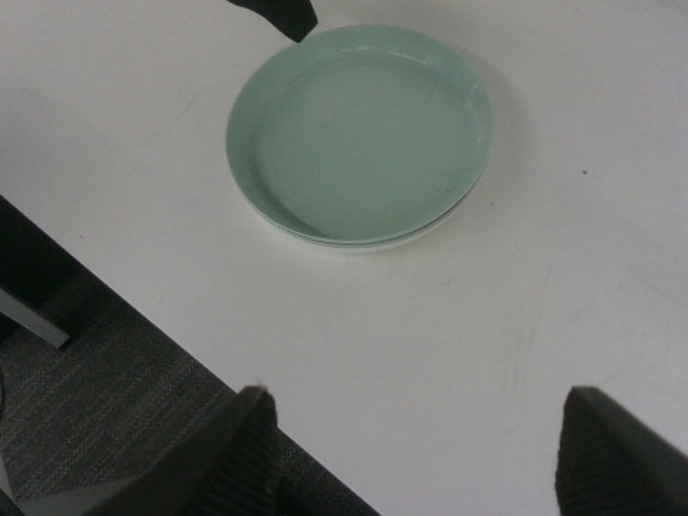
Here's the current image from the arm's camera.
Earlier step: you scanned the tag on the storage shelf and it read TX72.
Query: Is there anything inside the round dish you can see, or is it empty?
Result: The dish is empty.
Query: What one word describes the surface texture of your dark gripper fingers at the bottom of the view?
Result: Ridged
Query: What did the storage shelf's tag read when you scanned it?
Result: The shelf's tag read TX72.
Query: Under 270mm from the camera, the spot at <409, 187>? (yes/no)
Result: No
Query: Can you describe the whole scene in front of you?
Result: I'm looking down at a white tabletop with a round, shallow, pale green dish on it. My dark gripper fingers show at the bottom, and part of another black object pokes in at the top. Beyond the table's edge on the left there is a dark grey floor.
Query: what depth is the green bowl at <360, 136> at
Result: I'd estimate 465mm.
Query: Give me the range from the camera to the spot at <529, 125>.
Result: Its depth is about 458mm.
